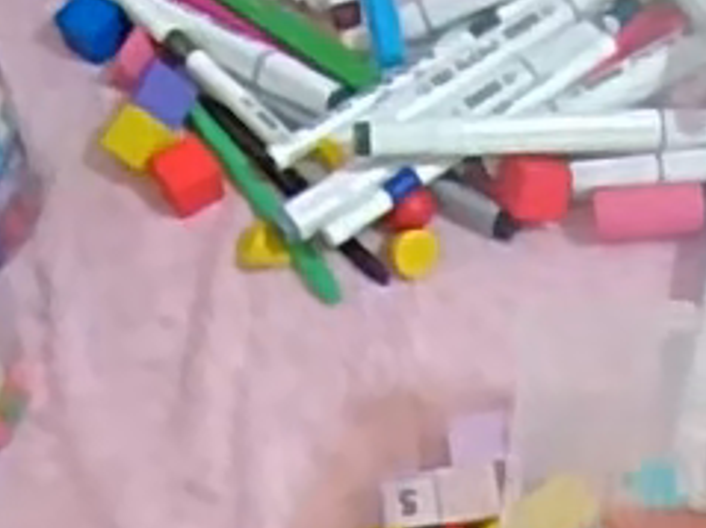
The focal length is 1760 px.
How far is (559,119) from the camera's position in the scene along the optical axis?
0.660 m

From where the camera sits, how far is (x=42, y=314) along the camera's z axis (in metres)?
0.663

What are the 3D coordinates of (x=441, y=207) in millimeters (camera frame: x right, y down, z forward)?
(33, -21, 661)

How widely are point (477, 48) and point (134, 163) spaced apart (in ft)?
0.454

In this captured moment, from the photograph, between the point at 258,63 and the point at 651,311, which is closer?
the point at 651,311

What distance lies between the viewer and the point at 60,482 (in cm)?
62.3

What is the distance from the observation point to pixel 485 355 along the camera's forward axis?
2.075ft

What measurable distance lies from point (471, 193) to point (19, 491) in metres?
0.198

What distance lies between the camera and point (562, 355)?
0.626m

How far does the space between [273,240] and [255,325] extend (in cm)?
3.4

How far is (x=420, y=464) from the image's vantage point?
612 millimetres

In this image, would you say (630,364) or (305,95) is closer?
(630,364)

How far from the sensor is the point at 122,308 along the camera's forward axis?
66.1cm

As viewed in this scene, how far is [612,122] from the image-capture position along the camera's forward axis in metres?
0.659

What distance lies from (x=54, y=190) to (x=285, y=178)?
93 mm

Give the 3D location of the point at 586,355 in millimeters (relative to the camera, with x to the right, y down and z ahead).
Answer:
(83, 33, 624)

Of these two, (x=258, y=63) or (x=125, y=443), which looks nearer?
(x=125, y=443)

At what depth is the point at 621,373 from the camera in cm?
61.7

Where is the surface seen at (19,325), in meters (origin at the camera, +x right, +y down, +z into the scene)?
(-0.124, 0.023, 0.661)
